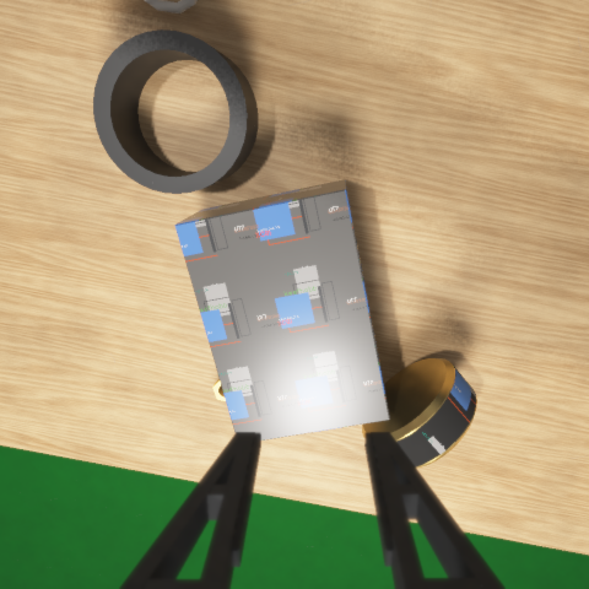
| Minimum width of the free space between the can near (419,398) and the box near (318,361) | 4 millimetres |
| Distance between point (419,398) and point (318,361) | 78 millimetres |
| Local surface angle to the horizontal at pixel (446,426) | 24 degrees |
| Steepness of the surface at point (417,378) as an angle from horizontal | 90 degrees |
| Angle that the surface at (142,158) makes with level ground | 89 degrees |
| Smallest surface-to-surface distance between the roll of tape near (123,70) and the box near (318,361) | 16 millimetres |
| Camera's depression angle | 72 degrees |
